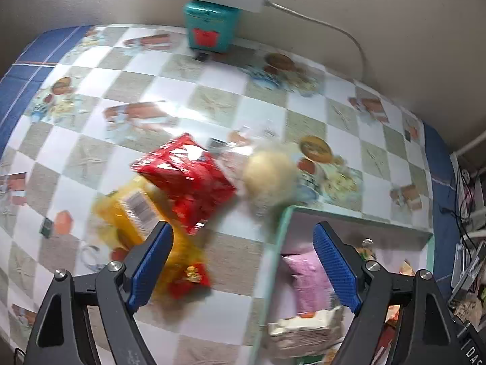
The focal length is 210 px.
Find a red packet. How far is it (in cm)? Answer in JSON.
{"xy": [181, 169], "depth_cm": 18.5}
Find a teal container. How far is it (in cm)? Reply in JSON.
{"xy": [209, 22], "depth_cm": 25.0}
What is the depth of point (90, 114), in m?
0.230
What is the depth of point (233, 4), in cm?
22.7
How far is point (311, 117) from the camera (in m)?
0.292
